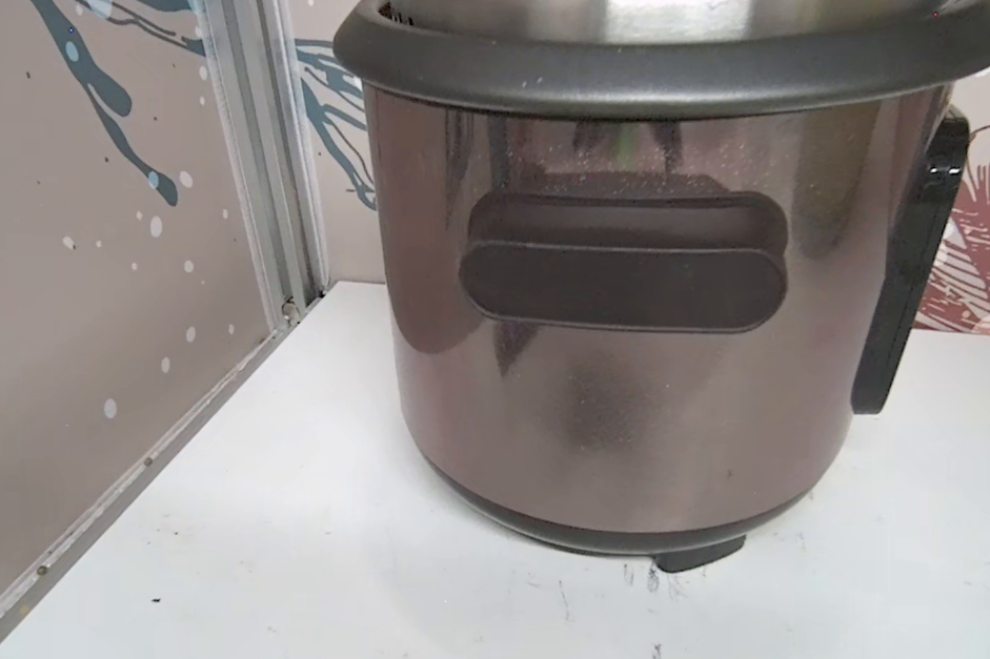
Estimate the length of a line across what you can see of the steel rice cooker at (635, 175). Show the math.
True size ≈ 19.1 cm
Opposite edges: (359, 76), (925, 280)
Apparent size = √((925 - 359)² + (280 - 76)²) = 602 px
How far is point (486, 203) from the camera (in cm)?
19.0
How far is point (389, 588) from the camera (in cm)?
28.0
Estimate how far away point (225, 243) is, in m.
0.488
